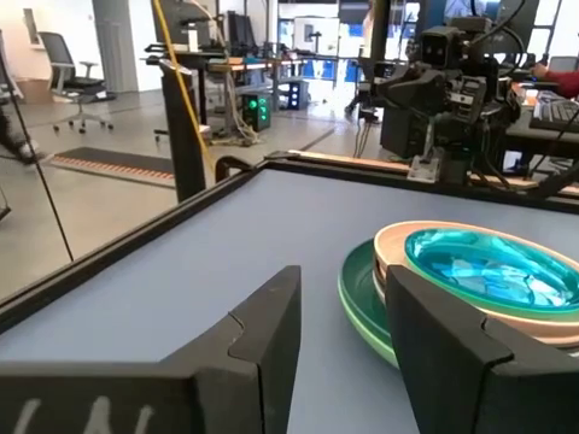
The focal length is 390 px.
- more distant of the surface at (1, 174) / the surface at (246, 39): the surface at (246, 39)
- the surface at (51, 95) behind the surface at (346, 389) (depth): 4.8 metres
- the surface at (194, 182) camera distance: 1.7 metres
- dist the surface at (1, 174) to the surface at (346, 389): 4.0 metres
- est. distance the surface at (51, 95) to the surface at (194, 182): 4.5 metres
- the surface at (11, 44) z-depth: 4.7 metres
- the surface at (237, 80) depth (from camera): 5.1 metres
